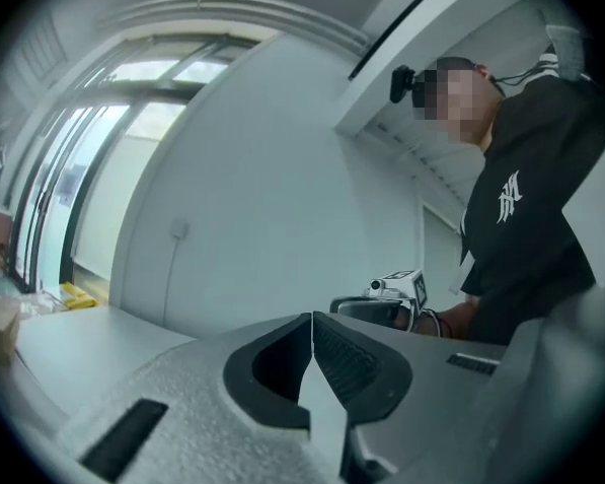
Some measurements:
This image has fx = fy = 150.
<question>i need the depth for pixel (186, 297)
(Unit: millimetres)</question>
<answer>706 millimetres</answer>
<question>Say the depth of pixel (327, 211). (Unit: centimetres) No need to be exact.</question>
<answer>106 centimetres</answer>
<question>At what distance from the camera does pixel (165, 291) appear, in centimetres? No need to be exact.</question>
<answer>67 centimetres</answer>
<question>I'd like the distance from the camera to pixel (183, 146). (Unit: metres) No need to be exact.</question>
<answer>0.78 metres</answer>
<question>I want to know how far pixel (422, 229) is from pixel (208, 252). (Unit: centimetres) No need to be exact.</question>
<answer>196 centimetres</answer>
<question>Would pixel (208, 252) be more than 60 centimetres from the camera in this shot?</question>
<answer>Yep</answer>
